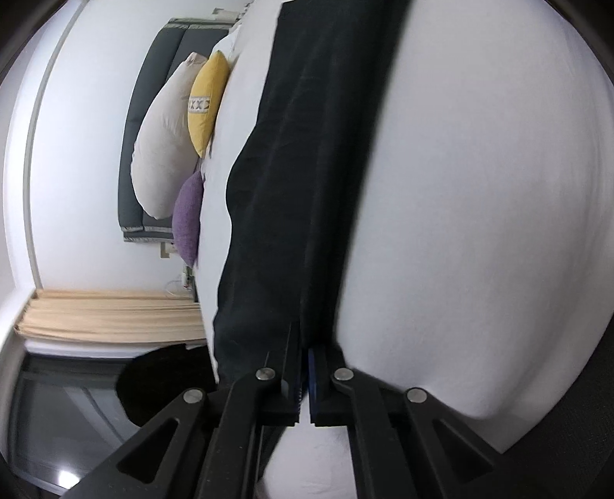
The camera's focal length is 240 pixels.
Locate the dark padded headboard with one point.
Answer:
(139, 103)
between point (333, 404) and point (295, 210) which is further from camera
Answer:
point (295, 210)
Can you measure the pleated beige curtain seen at (112, 314) to point (155, 271) (centimeters)?
Answer:
61.4
what depth is point (282, 236) at
Give it in centimeters.
Answer:
15.6
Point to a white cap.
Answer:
not found
Tell me the distance between the camera and the large pale pillow. Give it in centimeters.
Answer:
100.4
